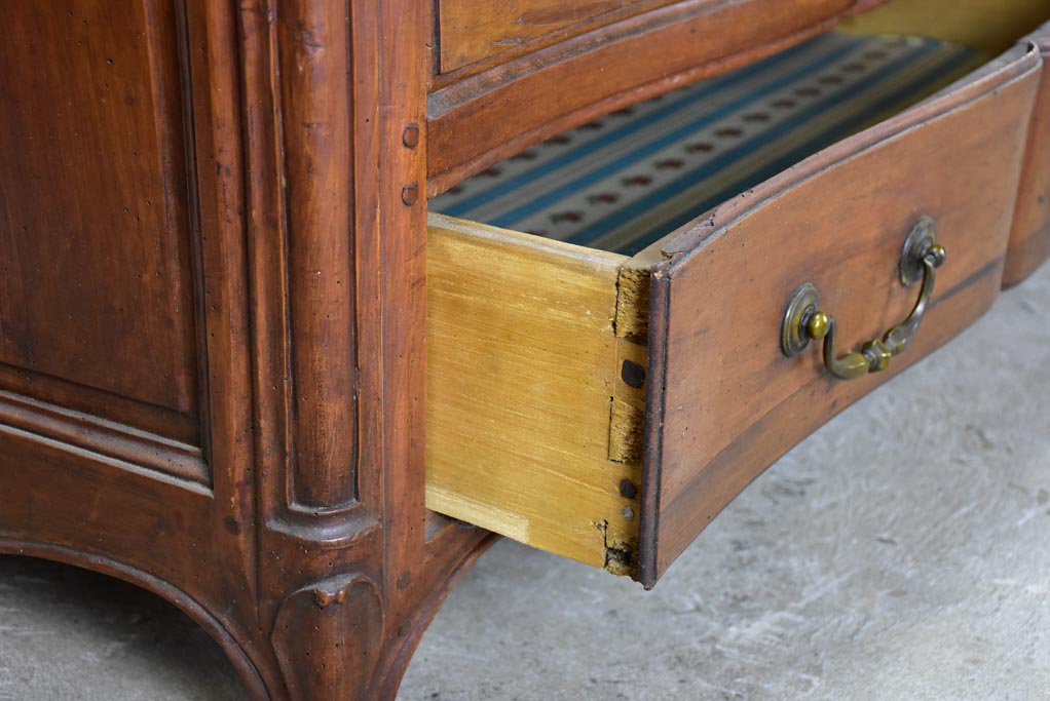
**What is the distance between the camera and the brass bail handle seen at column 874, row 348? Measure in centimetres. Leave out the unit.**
120

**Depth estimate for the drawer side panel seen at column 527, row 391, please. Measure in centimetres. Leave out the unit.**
109

